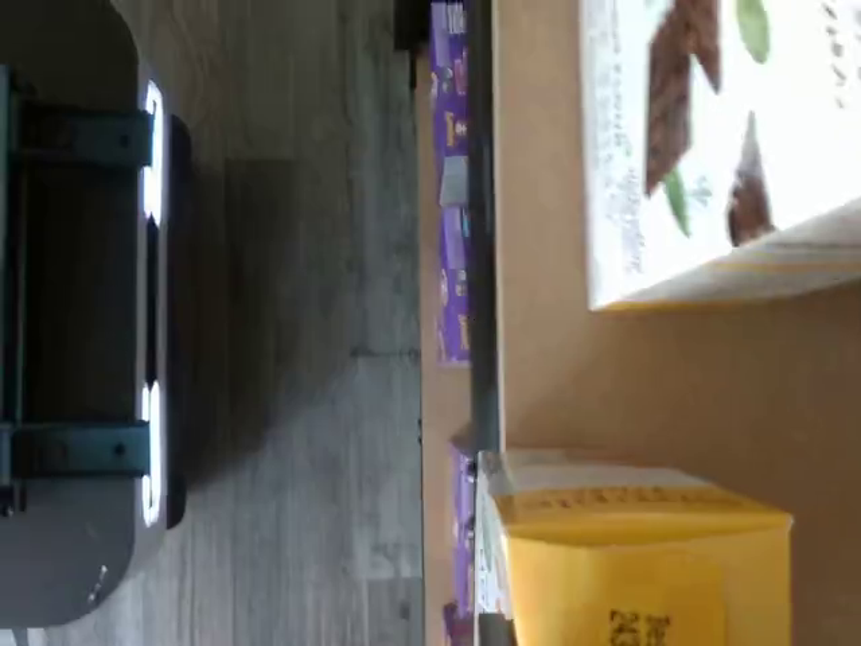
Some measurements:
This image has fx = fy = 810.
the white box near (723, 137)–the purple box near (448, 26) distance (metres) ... 0.63
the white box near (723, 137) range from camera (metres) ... 0.15
